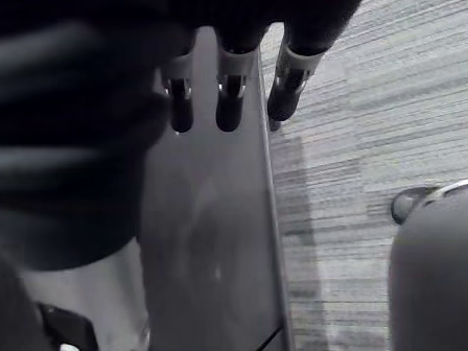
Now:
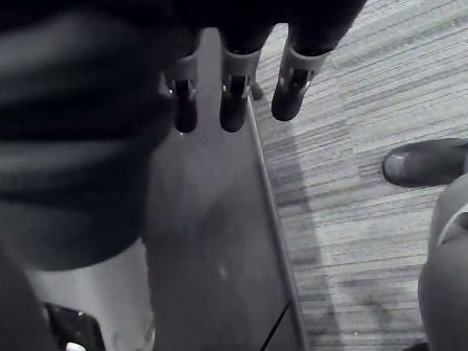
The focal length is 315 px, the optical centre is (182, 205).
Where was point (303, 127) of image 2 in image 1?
[315, 161]
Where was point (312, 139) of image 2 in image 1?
[324, 173]
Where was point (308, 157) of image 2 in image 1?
[317, 190]
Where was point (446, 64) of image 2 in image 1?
[461, 117]
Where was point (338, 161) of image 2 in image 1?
[347, 197]
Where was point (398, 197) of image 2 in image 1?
hidden
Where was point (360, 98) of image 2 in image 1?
[374, 140]
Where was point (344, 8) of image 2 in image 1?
on the gripper
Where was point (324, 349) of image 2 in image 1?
out of view
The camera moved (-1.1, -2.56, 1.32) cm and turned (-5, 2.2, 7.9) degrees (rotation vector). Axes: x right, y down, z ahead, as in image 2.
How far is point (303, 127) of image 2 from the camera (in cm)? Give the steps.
In image 1: (315, 161)
Lens distortion: small
Corrected for the turn = (315, 161) rotated by (5, -2.2, -7.9) degrees = (294, 116)
Disparity in y = 116 - 127 = -11 px
Pixels from centre = 116 - 205 = -89 px
Depth = (focal length · move down - pixels from centre · move ahead) / disparity = (315 · (-2.56) - (-89) · 1.32) / (-11) = (-806.4 - (-117.48)) / (-11) = -688.92 / (-11) = 62.6 cm
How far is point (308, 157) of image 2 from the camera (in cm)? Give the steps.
In image 1: (317, 190)
Lens distortion: small
Corrected for the turn = (317, 190) rotated by (5, -2.2, -7.9) degrees = (299, 145)
Disparity in y = 145 - 157 = -12 px
Pixels from centre = 145 - 205 = -60 px
Depth = (focal length · move down - pixels from centre · move ahead) / disparity = (315 · (-2.56) - (-60) · 1.32) / (-12) = (-806.4 - (-79.2)) / (-12) = -727.2 / (-12) = 60.6 cm
